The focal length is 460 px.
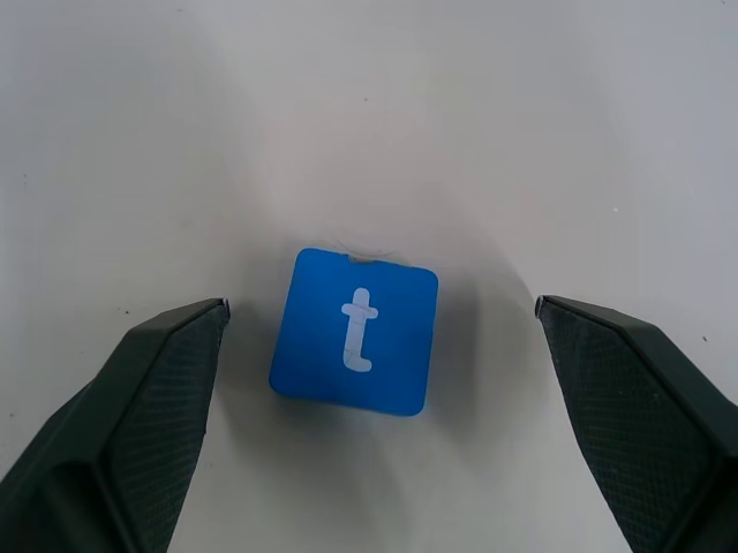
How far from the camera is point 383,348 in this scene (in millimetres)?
94

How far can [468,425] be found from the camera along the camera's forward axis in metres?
0.102

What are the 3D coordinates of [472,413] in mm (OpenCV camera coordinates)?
(25, 31, 102)

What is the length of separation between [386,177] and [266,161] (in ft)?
0.103

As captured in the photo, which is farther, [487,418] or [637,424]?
[487,418]

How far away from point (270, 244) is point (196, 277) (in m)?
0.019

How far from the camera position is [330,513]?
9.5 centimetres

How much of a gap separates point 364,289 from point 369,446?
35 mm

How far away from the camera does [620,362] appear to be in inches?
2.82

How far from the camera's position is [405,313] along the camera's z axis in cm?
9.6

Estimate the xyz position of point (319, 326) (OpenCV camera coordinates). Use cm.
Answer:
(-0.9, 1.0, 9.5)

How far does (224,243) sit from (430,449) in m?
0.068

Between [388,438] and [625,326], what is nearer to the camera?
[625,326]

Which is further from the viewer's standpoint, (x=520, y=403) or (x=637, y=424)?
(x=520, y=403)

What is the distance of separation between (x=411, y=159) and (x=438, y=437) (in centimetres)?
7.0

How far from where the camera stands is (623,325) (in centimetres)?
7.3

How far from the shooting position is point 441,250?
0.114 metres

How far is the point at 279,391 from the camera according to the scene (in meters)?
0.091

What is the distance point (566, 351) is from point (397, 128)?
0.071m

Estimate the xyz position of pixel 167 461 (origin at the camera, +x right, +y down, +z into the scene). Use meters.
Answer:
(-0.030, 0.029, 0.070)

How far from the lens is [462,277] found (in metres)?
0.112
